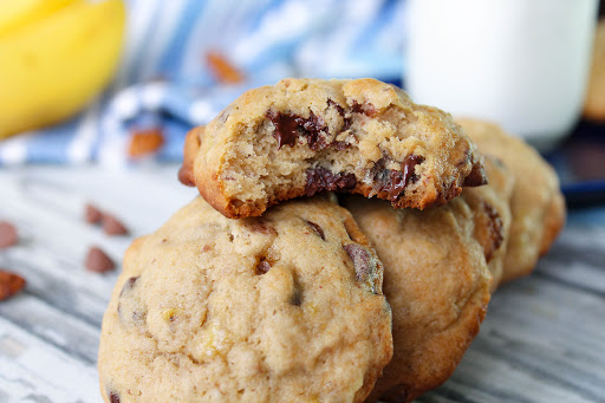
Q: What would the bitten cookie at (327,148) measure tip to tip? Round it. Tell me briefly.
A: Estimated 6 cm.
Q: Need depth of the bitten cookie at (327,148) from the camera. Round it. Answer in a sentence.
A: The depth is 21 cm.
